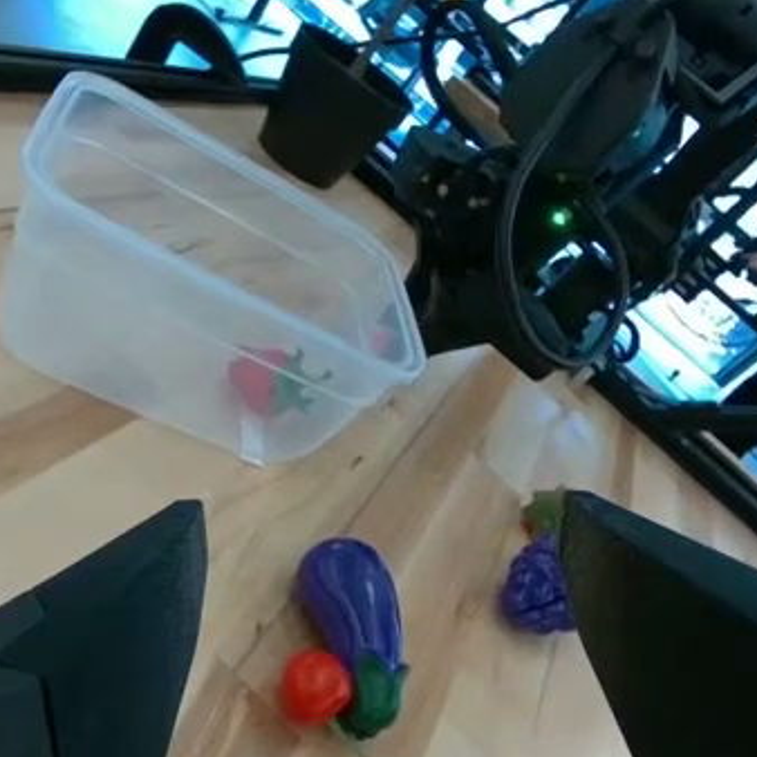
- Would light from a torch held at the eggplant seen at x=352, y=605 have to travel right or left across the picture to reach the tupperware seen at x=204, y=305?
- left
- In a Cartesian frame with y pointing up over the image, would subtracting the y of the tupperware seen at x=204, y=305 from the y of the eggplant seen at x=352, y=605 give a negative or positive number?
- negative
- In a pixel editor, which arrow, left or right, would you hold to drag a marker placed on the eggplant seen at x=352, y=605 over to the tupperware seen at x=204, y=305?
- left
